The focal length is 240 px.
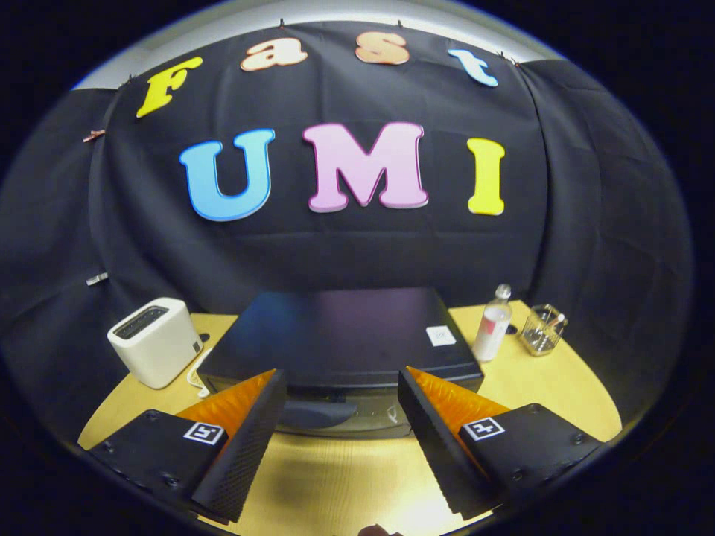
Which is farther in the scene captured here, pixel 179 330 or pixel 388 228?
pixel 388 228

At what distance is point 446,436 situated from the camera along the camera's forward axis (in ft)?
0.22

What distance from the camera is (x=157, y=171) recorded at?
1.950 feet

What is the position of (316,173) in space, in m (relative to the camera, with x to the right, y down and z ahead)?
(-0.119, -0.333, 0.691)

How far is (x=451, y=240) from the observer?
788 mm

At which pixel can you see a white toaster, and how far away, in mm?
(156,340), 353 mm

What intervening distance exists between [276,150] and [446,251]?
26.53 inches

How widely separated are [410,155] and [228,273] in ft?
2.47

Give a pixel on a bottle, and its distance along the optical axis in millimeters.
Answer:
(493, 324), 390 millimeters

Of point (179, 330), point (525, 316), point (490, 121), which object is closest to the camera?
point (179, 330)

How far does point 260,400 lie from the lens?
0.319 feet

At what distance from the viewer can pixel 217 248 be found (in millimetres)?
729

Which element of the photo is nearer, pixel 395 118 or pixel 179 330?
pixel 179 330

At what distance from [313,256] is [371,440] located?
24.50 inches

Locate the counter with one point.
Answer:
[331,476]

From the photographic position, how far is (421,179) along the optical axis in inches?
28.24

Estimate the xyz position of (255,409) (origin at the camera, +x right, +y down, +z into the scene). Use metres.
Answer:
(-0.046, 0.075, 0.088)

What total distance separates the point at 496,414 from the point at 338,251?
721 millimetres

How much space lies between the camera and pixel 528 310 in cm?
57.3

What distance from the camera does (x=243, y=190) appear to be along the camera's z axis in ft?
2.24

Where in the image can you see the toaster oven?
(339, 343)
